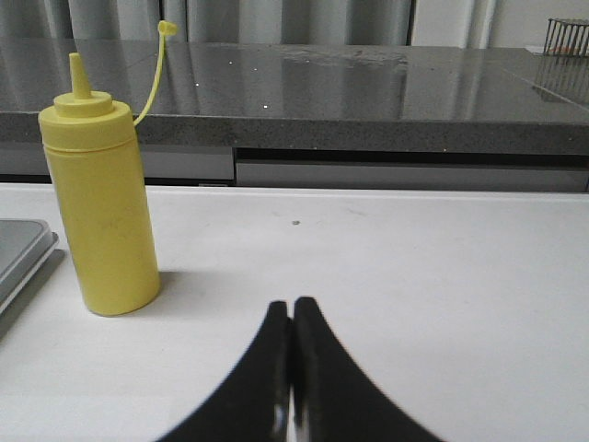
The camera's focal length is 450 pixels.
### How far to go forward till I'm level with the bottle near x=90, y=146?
I'd say 20.4 cm.

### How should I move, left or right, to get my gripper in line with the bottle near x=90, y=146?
For the bottle near x=90, y=146, it's left.

